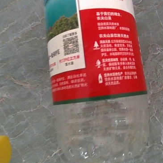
Query: How far are the gripper fingertips from the red-labelled bottle located at x=97, y=62 (inches)? Return JSON.
Result: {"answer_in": 1.8}
